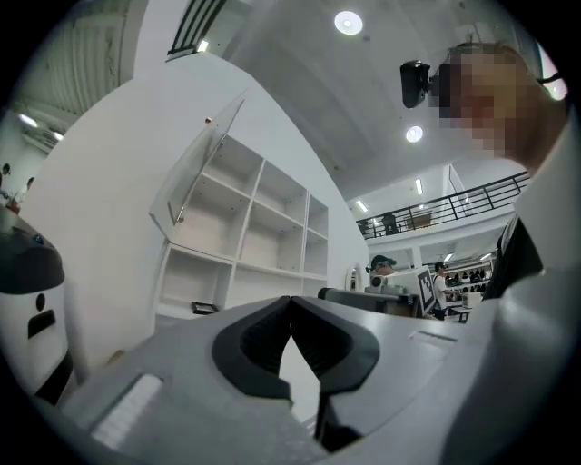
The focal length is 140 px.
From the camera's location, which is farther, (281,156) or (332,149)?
(332,149)

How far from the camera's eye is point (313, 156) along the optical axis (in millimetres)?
1837

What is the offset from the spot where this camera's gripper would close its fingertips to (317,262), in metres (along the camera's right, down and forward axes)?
(0.210, 0.200, 0.948)

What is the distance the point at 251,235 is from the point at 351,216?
203.6 cm

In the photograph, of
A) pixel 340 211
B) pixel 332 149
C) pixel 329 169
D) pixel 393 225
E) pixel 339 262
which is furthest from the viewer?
pixel 329 169

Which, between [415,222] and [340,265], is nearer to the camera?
[340,265]

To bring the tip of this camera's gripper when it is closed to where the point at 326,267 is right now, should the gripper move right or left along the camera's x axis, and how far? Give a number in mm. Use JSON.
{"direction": "right", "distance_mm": 267}

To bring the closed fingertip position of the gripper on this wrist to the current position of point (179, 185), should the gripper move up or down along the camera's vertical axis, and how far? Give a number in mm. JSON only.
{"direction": "up", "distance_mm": 166}

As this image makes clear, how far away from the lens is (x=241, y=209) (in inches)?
28.50

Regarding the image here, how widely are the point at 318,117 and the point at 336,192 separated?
3606 mm

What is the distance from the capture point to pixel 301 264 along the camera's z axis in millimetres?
827

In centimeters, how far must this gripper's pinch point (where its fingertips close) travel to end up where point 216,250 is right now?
72.9

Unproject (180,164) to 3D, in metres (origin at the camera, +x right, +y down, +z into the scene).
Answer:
(-0.229, -0.138, 0.225)

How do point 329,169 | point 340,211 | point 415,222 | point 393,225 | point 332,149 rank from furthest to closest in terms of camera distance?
point 329,169 > point 332,149 > point 393,225 > point 415,222 > point 340,211

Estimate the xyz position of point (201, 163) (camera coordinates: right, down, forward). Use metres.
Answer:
(-0.323, -0.248, 0.419)

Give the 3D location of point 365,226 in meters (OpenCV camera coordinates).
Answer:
(3.030, -0.174, 5.089)

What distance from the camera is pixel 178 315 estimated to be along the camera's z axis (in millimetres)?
366

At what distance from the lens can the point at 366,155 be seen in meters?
4.543

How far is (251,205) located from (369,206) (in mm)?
6333

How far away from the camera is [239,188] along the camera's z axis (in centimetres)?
87.9

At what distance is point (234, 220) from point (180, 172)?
0.527 meters

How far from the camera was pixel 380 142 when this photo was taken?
3.886m

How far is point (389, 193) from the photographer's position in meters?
4.840

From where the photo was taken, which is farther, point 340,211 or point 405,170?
point 405,170

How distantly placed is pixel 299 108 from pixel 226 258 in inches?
203.30

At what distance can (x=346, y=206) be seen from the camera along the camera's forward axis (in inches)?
88.68

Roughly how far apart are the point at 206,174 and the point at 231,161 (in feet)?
1.158
